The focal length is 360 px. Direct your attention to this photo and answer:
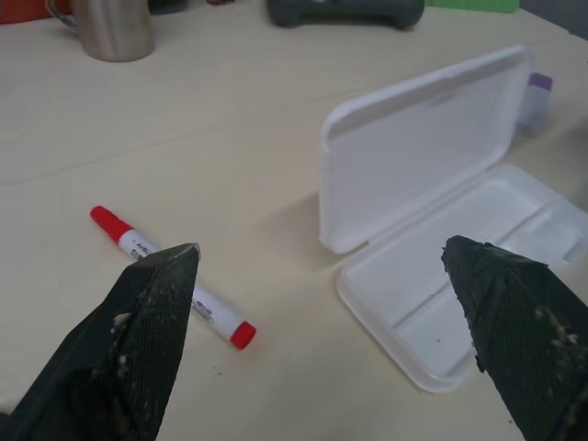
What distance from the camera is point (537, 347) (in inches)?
2.59

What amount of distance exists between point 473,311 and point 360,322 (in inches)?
4.99

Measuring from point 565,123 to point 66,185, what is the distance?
0.47m

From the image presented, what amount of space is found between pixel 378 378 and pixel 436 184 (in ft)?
0.48

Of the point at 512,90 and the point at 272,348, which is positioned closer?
the point at 272,348

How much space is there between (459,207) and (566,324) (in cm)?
22.7

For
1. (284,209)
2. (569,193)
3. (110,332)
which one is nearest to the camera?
(110,332)

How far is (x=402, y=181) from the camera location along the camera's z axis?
23.2 cm

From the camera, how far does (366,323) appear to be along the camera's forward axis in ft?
0.68

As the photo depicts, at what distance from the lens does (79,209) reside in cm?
24.2

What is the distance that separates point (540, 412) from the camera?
6.5 cm

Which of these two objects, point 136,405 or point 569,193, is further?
point 569,193

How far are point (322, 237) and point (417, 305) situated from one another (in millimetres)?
72

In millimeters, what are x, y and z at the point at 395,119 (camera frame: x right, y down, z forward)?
(56, -56, 199)

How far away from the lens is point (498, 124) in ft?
0.92

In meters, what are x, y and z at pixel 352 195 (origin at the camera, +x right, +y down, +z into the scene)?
(0.033, -0.015, 0.205)

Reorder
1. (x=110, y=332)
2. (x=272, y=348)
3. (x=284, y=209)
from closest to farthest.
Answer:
(x=110, y=332) < (x=272, y=348) < (x=284, y=209)

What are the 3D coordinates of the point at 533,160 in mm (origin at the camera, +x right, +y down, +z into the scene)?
(220, -57, 328)

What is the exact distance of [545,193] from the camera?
298 mm

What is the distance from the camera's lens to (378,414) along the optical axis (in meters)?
0.18

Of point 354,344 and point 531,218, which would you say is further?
point 531,218

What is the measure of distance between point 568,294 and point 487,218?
0.22 m

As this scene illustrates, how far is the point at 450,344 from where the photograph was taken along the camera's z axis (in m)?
0.20
